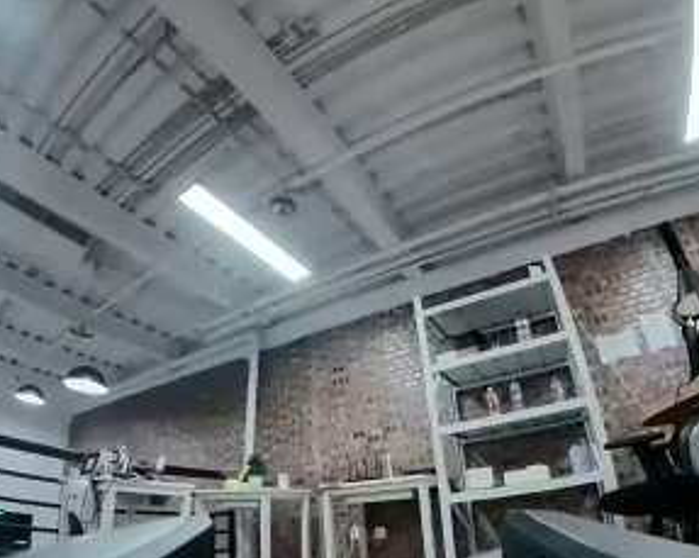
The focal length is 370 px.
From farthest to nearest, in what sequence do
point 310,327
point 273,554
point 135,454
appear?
1. point 135,454
2. point 310,327
3. point 273,554

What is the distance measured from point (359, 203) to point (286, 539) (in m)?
3.096

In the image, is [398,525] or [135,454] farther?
[135,454]

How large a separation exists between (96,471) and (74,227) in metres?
2.232

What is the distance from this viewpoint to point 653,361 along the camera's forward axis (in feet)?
6.854

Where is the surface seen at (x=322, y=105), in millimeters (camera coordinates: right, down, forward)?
(-188, -1196, 2479)

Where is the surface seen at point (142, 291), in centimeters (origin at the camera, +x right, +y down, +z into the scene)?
(-238.3, 8.6, 397.1)

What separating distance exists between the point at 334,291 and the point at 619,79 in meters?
2.994

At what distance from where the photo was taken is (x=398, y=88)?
2387mm

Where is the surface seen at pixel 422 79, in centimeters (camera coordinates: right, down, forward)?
(46.7, -133.9, 232.5)

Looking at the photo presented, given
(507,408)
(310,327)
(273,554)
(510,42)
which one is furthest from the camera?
(310,327)

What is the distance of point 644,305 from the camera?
7.577 ft

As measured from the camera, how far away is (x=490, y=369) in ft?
8.002

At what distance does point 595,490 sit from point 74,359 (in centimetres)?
701.5

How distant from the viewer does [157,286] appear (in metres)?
3.917

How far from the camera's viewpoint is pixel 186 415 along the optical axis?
4369 millimetres

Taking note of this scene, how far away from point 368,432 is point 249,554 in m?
1.688

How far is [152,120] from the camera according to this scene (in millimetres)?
2389

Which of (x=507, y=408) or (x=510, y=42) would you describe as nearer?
(x=510, y=42)

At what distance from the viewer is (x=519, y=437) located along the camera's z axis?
7.729 ft

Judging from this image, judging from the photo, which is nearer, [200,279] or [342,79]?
[342,79]

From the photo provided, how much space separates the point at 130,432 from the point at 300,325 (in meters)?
3.440

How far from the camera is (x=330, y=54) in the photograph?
217.6cm
